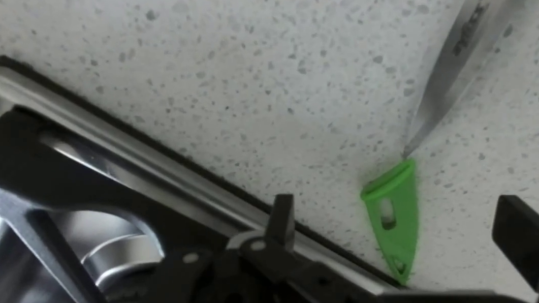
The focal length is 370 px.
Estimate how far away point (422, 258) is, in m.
0.235
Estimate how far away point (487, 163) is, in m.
0.189
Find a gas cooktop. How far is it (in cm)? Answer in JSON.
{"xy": [147, 162], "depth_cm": 17.1}
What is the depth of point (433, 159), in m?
0.186
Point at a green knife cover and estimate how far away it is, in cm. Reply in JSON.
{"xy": [403, 226], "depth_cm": 21.0}
